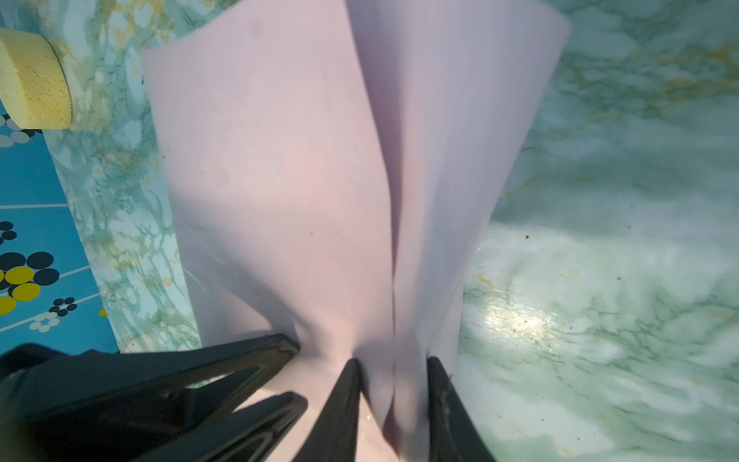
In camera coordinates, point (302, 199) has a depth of 3 inches.
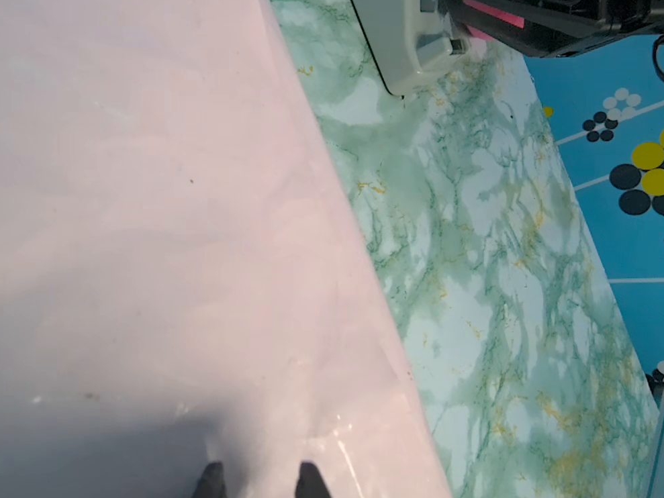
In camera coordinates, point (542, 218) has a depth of 18 inches.
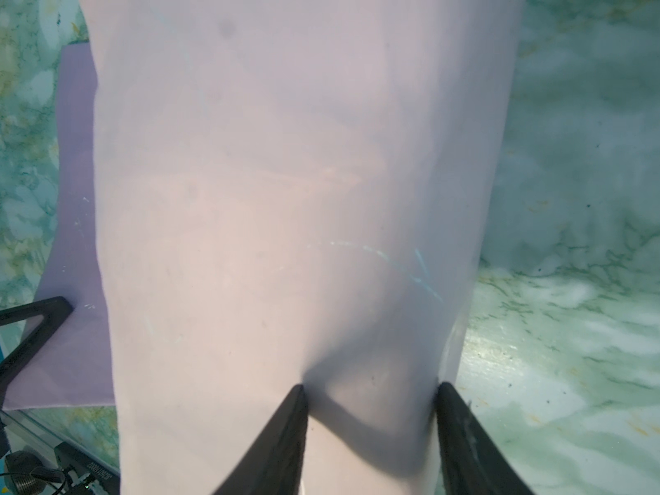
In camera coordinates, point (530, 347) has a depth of 5 inches.
